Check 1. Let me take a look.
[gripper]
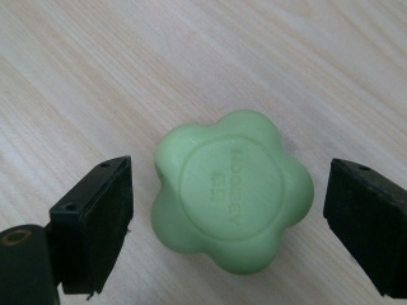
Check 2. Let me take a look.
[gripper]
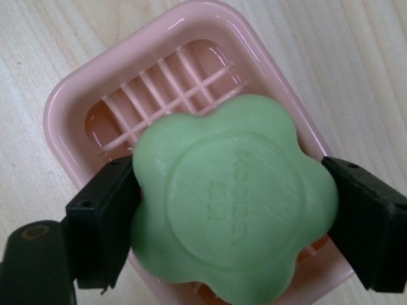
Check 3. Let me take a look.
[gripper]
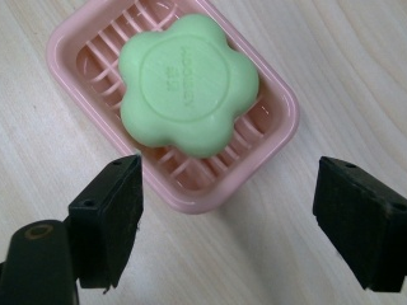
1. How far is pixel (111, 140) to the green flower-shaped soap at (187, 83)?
1.9 in.
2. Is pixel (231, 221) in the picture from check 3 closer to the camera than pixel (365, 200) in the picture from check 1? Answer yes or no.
No.
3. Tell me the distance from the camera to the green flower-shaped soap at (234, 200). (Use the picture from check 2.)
2.7 in.
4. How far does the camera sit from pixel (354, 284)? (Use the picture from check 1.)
5.3 in.
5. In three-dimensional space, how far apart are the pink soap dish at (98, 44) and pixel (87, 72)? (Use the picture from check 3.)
0.7 in.
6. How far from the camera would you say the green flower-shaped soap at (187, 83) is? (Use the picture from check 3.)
4.6 in.
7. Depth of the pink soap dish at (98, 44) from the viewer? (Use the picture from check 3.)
5.6 in.
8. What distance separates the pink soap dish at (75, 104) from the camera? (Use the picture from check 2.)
3.8 in.
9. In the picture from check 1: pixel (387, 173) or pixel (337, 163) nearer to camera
Pixel (337, 163).
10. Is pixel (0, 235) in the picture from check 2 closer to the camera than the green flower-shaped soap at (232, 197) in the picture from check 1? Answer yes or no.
No.
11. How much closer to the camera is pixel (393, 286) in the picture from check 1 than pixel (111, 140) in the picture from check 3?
2.7 in.
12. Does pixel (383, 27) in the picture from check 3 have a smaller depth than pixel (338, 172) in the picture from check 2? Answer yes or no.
No.
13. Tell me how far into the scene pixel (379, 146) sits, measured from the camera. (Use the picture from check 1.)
5.7 in.
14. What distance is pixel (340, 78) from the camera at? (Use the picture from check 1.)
5.8 in.
